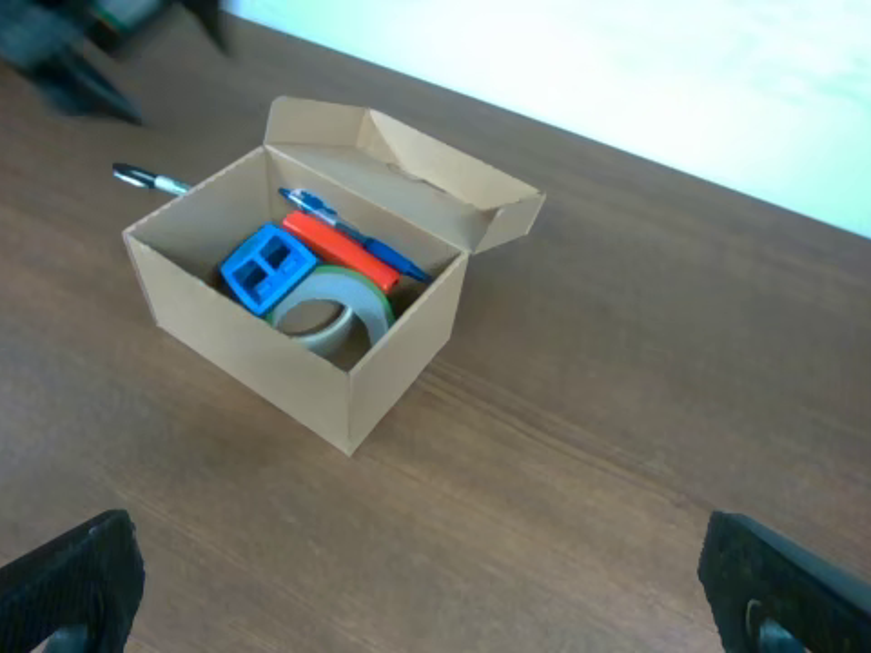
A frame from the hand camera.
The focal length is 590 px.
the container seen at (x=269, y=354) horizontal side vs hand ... left
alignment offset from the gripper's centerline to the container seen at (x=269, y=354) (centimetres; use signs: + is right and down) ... (-10, 10)
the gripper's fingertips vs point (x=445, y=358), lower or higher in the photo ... lower
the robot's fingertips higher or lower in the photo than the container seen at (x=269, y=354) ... lower
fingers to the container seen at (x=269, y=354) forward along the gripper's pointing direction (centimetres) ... 26
